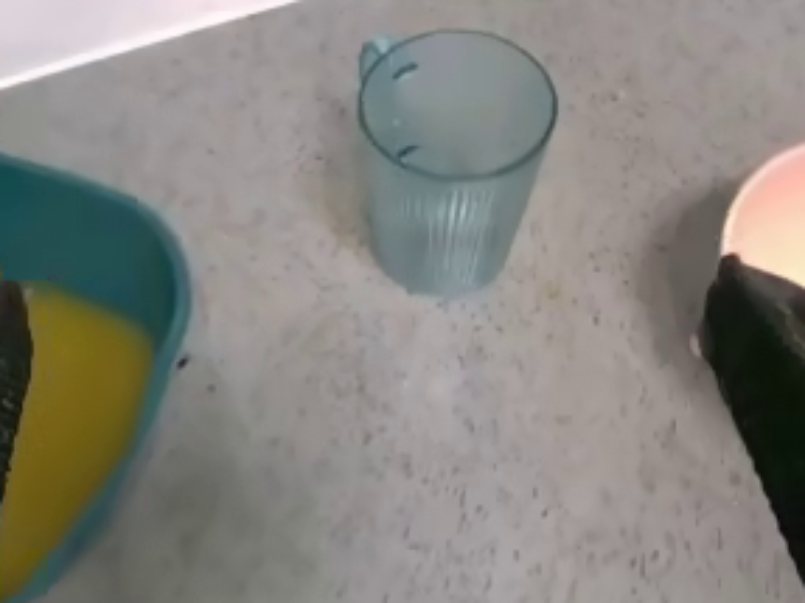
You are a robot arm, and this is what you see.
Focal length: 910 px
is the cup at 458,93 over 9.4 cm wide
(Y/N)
N.
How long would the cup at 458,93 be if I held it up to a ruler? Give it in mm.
About 123 mm.
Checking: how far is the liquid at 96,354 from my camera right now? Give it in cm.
About 46.0 cm.
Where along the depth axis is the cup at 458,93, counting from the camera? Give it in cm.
About 41.8 cm.
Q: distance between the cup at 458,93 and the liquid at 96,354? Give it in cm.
About 21.8 cm.
